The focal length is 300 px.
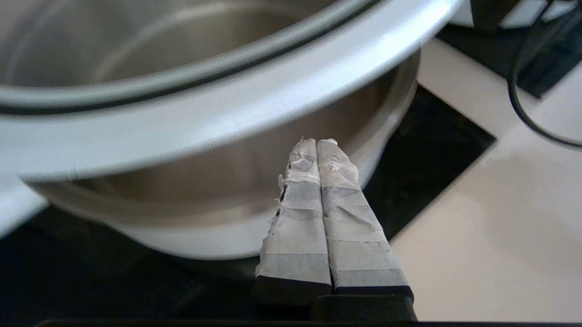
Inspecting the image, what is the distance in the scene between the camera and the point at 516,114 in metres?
0.346

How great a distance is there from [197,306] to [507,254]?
28.6 cm

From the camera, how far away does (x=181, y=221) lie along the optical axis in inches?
5.95

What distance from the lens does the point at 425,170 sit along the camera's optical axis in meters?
0.313

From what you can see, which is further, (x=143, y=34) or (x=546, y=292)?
(x=143, y=34)

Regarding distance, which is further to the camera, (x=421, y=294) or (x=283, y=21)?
(x=283, y=21)

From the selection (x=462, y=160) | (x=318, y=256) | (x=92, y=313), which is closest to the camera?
(x=318, y=256)

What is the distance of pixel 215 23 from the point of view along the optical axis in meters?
0.366

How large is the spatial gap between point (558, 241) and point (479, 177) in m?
0.088

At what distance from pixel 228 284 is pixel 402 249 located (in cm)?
16.2

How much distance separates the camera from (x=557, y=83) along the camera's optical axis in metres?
0.357

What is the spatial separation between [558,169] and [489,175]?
0.076 m

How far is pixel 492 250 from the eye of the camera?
280mm

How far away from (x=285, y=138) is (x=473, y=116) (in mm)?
226

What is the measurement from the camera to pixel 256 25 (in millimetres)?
367

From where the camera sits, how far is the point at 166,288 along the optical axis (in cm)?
24.5

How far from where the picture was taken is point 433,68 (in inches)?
15.12

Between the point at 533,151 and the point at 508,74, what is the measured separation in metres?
0.107

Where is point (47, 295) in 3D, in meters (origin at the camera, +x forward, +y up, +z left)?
(0.244, -0.107, 0.204)

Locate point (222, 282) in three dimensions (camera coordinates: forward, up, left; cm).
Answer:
(25.1, -9.8, 5.9)

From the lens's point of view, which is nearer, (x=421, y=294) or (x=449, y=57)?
(x=421, y=294)

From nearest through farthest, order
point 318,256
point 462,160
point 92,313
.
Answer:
point 318,256 → point 92,313 → point 462,160

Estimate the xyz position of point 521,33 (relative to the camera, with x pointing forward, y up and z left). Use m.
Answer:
(0.399, 0.184, -0.313)
